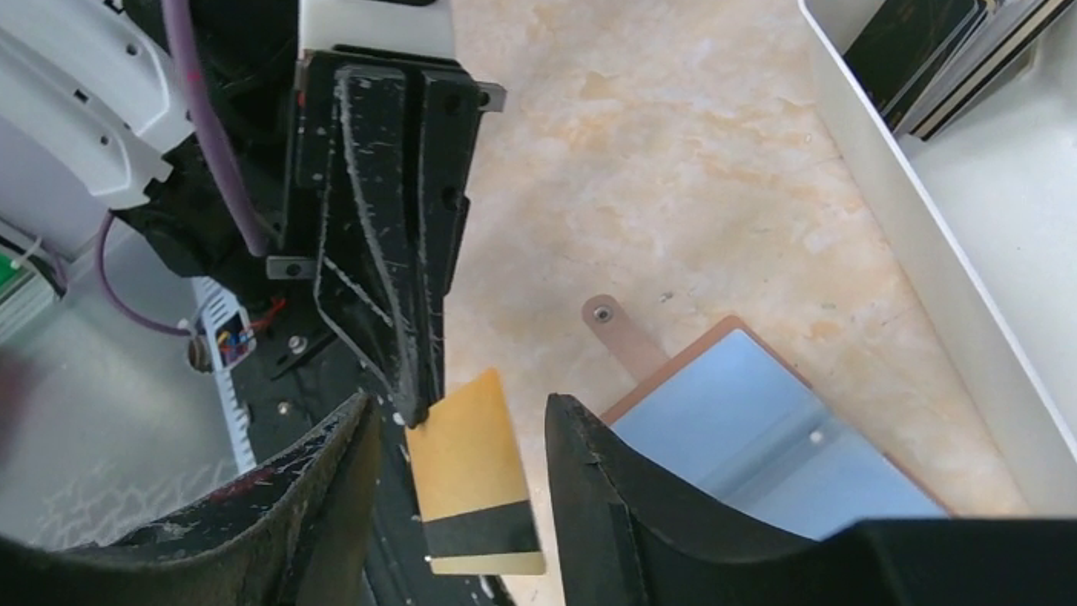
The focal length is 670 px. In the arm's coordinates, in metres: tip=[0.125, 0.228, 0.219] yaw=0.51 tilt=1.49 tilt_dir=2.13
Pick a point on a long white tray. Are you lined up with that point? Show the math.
Long white tray: at (999, 200)
Where the gripper would land if it went straight down: (526, 459)
Error right in the image: about 0.187 m
Error up in the image: about 0.162 m
Image right, in the arm's axes = (cos(yaw), sin(yaw)) = (cos(0.51), sin(0.51)) = (0.873, 0.488)
Image up, in the arm's axes = (-sin(yaw), cos(yaw)) = (-0.488, 0.873)
Move = error right * image right + error up * image up = 0.187 * (0.873, 0.488) + 0.162 * (-0.488, 0.873) = (0.084, 0.233) m
New position = tip + move = (0.125, 0.228) + (0.084, 0.233) = (0.209, 0.461) m
Length of the move = sqrt(0.084^2 + 0.233^2) = 0.248 m
Lined up (within 0.02 m)? 0.248 >= 0.02, so no
